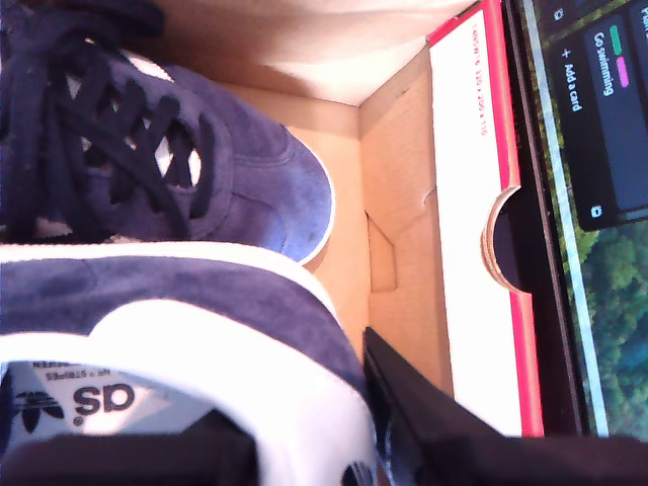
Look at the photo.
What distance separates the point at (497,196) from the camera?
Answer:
~7.4 inches
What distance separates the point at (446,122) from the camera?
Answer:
~8.4 inches
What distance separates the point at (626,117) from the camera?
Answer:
~6.3 inches
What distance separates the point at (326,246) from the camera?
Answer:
~10.6 inches
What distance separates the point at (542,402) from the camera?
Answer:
~6.9 inches
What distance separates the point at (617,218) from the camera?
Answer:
~6.3 inches
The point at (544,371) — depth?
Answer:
~6.9 inches
